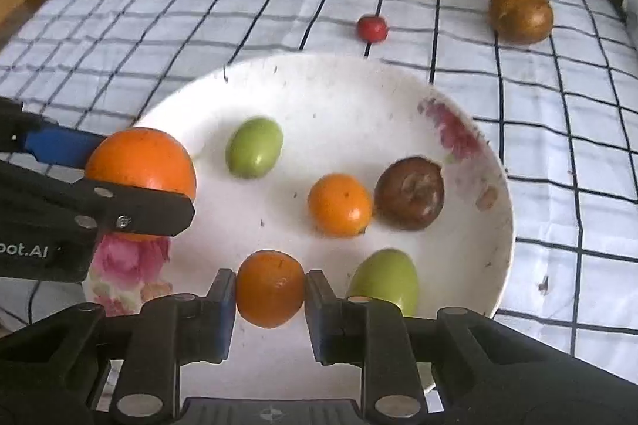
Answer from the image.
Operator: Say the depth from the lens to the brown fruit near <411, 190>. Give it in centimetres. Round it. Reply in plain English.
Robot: The depth of the brown fruit near <411, 190> is 19 centimetres.
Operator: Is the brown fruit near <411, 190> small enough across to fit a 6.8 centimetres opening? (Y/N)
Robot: Y
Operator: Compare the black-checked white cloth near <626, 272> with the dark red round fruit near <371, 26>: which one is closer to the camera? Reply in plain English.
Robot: Of the black-checked white cloth near <626, 272> and the dark red round fruit near <371, 26>, the lower depth value goes to the black-checked white cloth.
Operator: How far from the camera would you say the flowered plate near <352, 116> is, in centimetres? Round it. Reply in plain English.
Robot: Relative to the camera, the flowered plate near <352, 116> sits at a depth of 24 centimetres.
